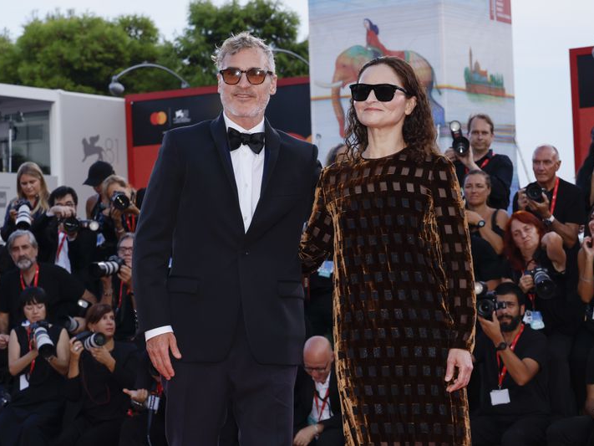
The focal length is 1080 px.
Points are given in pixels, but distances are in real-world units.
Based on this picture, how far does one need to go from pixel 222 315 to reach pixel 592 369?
153 inches

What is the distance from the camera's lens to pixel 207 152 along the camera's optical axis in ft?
12.4

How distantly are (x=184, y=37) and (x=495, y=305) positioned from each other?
4275cm

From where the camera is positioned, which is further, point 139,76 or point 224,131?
point 139,76

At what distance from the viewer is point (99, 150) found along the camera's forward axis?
20.8m

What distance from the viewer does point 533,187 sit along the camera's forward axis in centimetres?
732

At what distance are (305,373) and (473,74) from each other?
710 cm

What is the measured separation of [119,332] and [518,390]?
3.14m

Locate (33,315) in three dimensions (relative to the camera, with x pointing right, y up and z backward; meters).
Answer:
(-2.01, -0.70, -8.22)

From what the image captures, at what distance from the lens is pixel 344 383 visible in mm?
3459

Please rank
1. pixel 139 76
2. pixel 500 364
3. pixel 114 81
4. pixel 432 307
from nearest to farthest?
pixel 432 307 < pixel 500 364 < pixel 114 81 < pixel 139 76

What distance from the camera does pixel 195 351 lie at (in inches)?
144

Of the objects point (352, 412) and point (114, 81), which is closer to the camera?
point (352, 412)

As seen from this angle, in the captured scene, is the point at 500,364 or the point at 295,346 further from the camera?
the point at 500,364

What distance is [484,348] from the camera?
24.0 feet

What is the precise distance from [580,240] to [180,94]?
12.7 meters

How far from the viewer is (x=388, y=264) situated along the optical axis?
3383mm

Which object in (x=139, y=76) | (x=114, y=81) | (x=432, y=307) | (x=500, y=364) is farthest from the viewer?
(x=139, y=76)

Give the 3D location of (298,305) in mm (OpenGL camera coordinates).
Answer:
(6, -289, -3822)

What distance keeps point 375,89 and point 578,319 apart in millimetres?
4283

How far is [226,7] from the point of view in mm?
48532

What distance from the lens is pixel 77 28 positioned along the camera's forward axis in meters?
51.5

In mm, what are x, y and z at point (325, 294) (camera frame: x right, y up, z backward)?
(212, -531, -8086)
